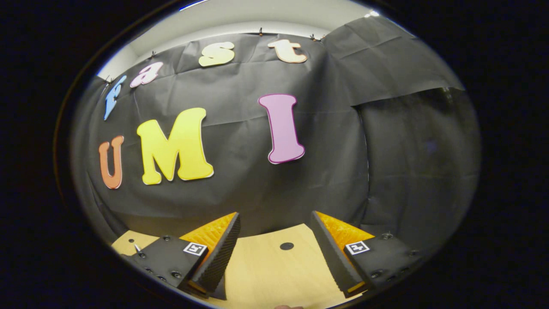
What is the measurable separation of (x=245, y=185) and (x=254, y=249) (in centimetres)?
35.8

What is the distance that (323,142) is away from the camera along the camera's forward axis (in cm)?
61.6

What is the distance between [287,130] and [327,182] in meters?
0.351

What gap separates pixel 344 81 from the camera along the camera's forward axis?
0.616 m

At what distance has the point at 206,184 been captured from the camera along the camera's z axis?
0.488 meters

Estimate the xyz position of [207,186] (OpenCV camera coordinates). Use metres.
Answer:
(-0.268, 0.126, 0.488)

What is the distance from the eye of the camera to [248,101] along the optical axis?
21.16 inches

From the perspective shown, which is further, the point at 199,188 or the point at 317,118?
the point at 317,118

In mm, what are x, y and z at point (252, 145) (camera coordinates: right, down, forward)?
(-88, -54, 528)

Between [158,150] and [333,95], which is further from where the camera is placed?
[333,95]

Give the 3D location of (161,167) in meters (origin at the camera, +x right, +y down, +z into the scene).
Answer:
(-0.476, 0.046, 0.427)

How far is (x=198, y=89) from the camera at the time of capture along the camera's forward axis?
490mm

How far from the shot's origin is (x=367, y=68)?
0.475 metres

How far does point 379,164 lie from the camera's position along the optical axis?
0.575 meters

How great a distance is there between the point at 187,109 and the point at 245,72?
1.158ft

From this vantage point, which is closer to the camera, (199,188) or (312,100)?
(199,188)

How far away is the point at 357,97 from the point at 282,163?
0.585m

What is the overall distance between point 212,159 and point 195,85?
1.362ft

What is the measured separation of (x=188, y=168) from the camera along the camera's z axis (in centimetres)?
46.5

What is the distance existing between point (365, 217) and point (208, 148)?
0.966 meters

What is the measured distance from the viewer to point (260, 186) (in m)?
0.554
